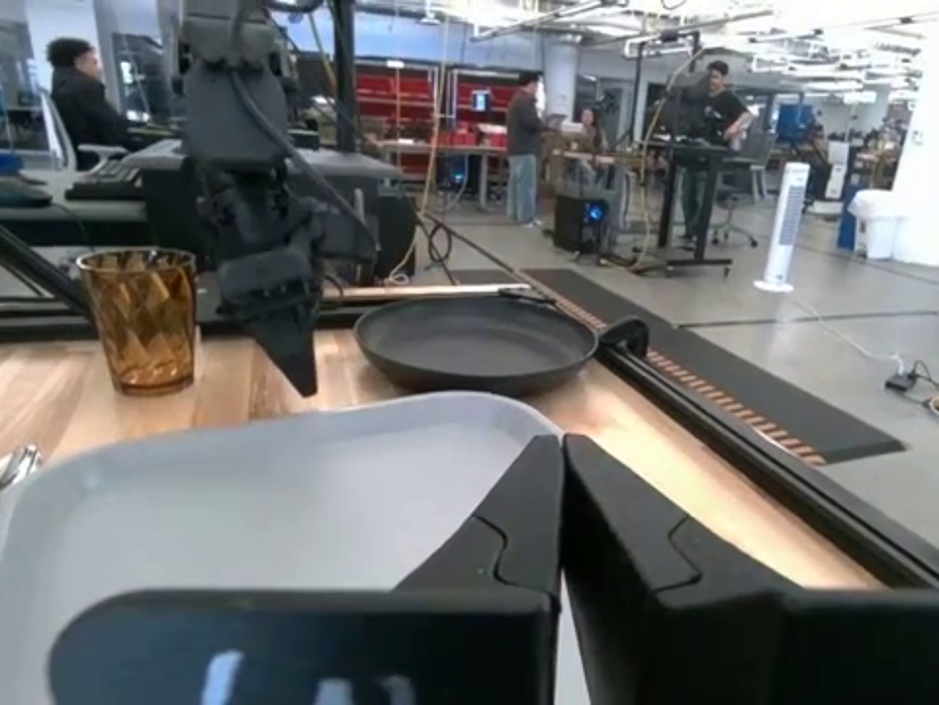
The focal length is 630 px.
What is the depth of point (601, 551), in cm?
7.6
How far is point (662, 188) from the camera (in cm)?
489.7
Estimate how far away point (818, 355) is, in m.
3.256
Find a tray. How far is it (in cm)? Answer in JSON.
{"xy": [302, 502], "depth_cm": 41.2}
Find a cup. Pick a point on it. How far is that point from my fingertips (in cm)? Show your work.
Where the fingertips would meet: pixel (558, 465), depth ~ 10.9 cm
Cup: pixel (135, 281), depth ~ 50.4 cm
Forward = object depth - fingertip depth = 50.4 - 10.9 = 39.5 cm
Right of the fingertips ~ -30.1 cm
Down from the fingertips ~ -8.0 cm
Distance = sqrt(forward**2 + right**2 + down**2) = sqrt(39.5**2 + (-30.1)**2 + (-8.0)**2) = 50.3 cm
